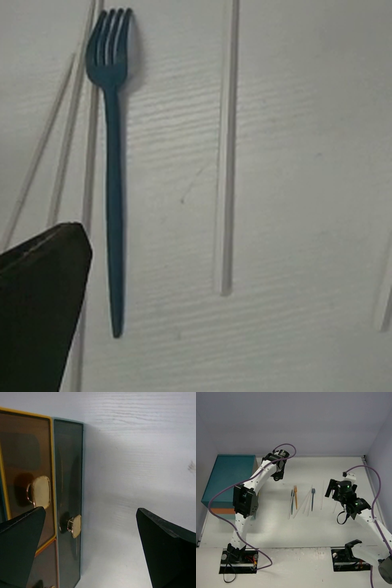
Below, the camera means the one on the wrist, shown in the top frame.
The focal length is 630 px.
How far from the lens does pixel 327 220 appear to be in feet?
1.01

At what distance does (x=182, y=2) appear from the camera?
33.7cm

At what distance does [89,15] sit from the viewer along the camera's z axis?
0.35 meters

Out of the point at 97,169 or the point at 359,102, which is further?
the point at 97,169

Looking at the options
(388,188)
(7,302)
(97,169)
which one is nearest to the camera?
(7,302)

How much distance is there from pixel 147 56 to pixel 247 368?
17.1 centimetres

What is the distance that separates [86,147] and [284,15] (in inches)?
5.01

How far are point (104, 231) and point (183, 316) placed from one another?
6.2 centimetres

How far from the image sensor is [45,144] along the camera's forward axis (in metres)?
0.35

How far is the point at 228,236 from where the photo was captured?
32.2 centimetres

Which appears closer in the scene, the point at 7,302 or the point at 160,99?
the point at 7,302

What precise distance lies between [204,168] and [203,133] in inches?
0.73

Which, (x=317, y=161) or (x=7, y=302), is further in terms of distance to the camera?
(x=317, y=161)

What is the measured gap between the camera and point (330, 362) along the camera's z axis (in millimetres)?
305

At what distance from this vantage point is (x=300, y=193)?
1.028ft

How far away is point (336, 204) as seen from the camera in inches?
12.12

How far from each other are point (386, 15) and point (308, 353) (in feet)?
0.57

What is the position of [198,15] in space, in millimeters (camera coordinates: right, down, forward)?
(2, -97, 334)

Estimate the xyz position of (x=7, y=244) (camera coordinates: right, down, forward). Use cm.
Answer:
(-10.2, 2.6, 35.8)

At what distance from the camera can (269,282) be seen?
31.6 centimetres

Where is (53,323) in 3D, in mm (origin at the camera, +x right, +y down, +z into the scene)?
(-28, 26, 133)

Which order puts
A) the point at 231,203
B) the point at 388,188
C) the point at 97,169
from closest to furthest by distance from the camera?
the point at 388,188
the point at 231,203
the point at 97,169

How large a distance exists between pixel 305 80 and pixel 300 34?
0.98 inches
